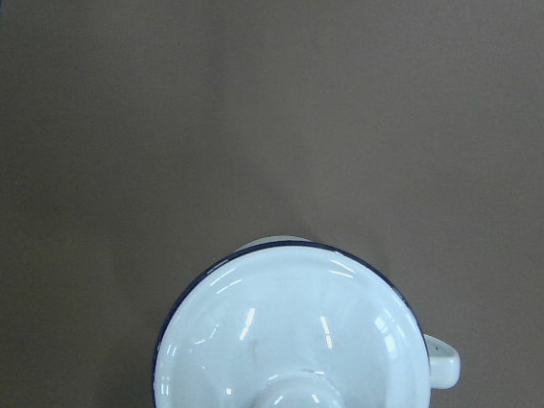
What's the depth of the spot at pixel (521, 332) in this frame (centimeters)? 28 centimeters
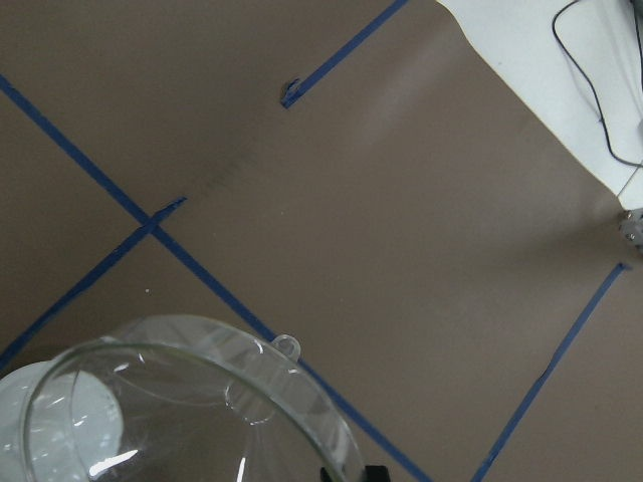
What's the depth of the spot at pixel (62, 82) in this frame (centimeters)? 42 centimeters
